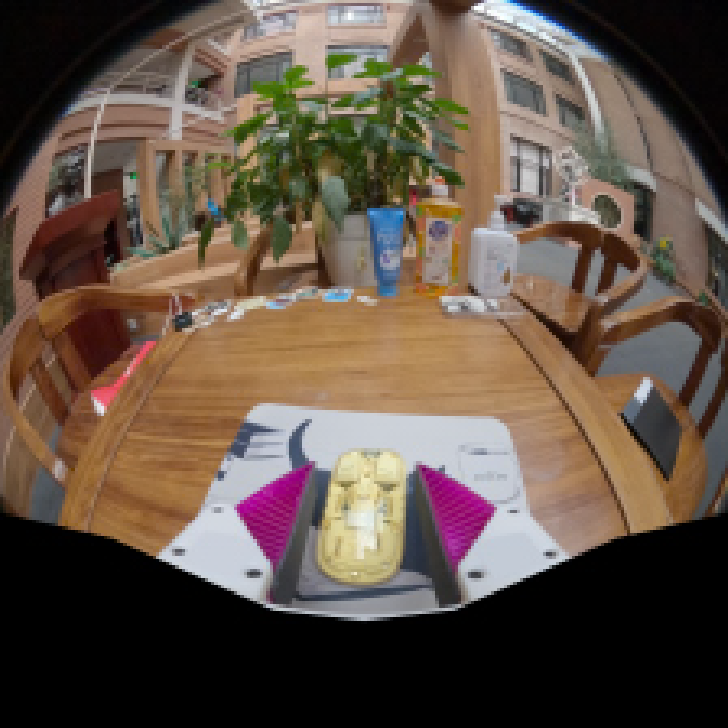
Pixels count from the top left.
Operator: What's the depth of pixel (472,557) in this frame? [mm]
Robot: 72
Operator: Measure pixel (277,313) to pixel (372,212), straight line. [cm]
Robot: 22.9
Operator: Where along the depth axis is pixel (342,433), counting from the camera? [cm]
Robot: 25.0
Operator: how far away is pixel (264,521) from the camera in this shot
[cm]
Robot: 9.7
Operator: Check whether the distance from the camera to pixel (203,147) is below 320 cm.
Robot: nope
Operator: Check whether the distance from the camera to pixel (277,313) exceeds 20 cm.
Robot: yep
